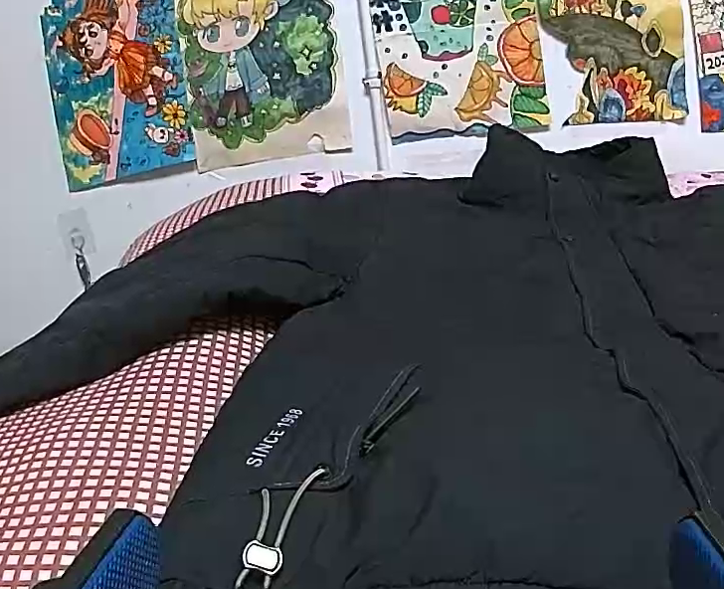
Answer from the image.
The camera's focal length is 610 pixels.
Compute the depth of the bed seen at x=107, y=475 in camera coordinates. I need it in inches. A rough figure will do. 11 in
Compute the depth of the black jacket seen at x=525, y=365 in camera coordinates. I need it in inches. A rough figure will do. 12 in
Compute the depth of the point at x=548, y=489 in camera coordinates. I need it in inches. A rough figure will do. 8 in
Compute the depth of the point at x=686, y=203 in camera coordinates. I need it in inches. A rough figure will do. 24 in
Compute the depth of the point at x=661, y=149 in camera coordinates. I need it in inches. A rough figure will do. 37 in
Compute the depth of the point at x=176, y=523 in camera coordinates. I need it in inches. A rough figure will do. 8 in
